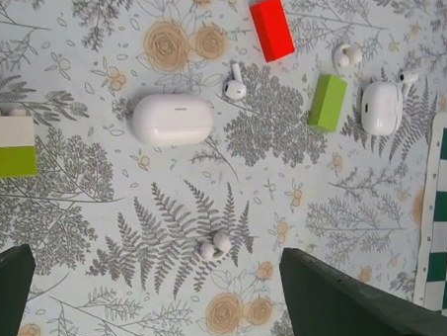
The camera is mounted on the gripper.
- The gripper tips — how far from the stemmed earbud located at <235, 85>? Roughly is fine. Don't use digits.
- Twenty-five centimetres.
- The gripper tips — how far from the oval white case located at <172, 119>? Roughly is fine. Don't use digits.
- Nineteen centimetres.
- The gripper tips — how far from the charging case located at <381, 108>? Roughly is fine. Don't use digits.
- Thirty-six centimetres.
